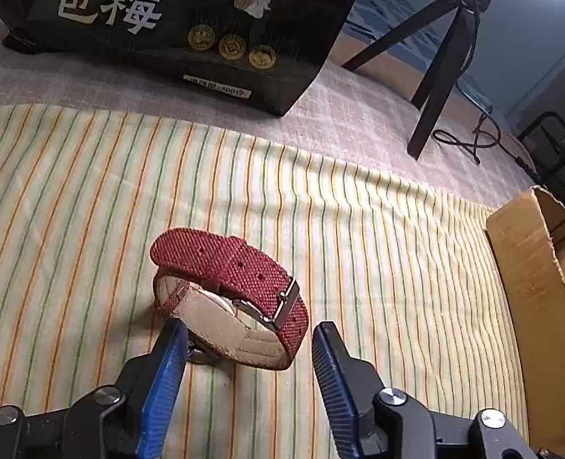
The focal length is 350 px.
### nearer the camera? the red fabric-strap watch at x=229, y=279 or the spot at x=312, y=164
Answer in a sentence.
Of the red fabric-strap watch at x=229, y=279 and the spot at x=312, y=164, nearest the camera position is the red fabric-strap watch at x=229, y=279.

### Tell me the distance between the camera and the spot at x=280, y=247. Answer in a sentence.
The distance between the lens and the spot at x=280, y=247 is 18.2 centimeters.

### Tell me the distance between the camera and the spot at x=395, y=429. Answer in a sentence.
The distance from the camera to the spot at x=395, y=429 is 6.6 centimeters.

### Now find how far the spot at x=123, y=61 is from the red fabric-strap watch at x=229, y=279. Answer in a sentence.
The distance separating the red fabric-strap watch at x=229, y=279 and the spot at x=123, y=61 is roughly 18.3 centimeters.

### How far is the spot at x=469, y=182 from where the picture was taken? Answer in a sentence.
The depth of the spot at x=469, y=182 is 34.2 centimeters.

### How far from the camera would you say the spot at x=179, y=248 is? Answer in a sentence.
The distance between the lens and the spot at x=179, y=248 is 11.2 centimeters.

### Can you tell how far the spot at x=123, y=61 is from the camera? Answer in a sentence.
Along the camera's viewing axis, the spot at x=123, y=61 is 19.9 centimeters out.

